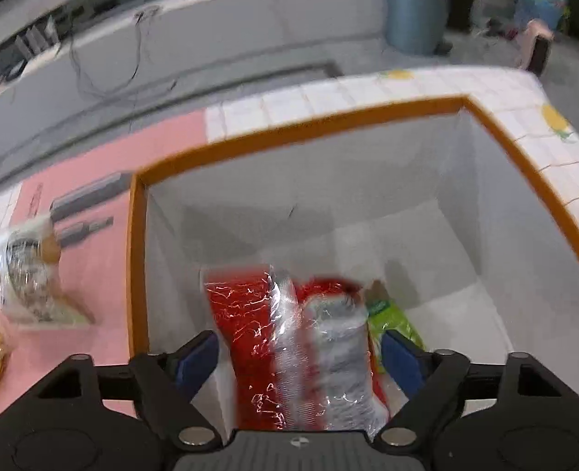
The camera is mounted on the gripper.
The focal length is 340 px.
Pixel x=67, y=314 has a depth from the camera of twenty-three centimetres.
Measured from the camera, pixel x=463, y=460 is five centimetres away.
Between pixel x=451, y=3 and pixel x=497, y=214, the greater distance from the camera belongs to pixel x=451, y=3.
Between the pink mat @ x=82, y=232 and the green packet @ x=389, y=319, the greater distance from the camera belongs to the pink mat.
